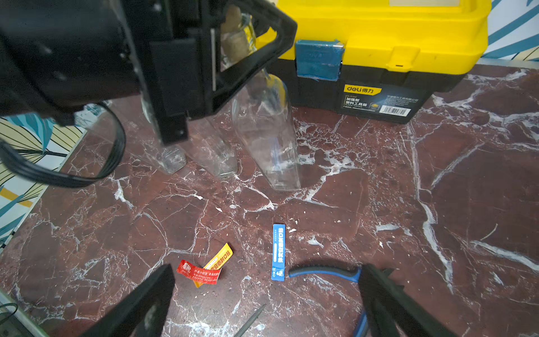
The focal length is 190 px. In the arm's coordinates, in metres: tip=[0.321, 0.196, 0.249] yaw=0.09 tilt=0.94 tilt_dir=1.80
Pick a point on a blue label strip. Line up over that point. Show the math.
Blue label strip: at (278, 252)
Spot straight below the gripper: (291, 269)
Offset right in the picture ~ -0.022 m
Offset up in the picture ~ 0.023 m
Picture right, in the arm's axes = (cos(yaw), sin(yaw)) = (cos(0.09), sin(0.09)) = (0.996, 0.090)
Picture up, in the arm's axes = (-sin(yaw), cos(yaw)) = (-0.090, 0.996)
Move = offset right * picture right + offset up * picture up = -0.022 * (0.996, 0.090) + 0.023 * (-0.090, 0.996) = (-0.024, 0.021) m
New position = tip + move = (0.321, 0.196) + (-0.024, 0.021) = (0.297, 0.217) m
Length of the move = sqrt((-0.024)**2 + 0.021**2) = 0.032 m
Lined up already (within 0.02 m)? 0.032 >= 0.02, so no
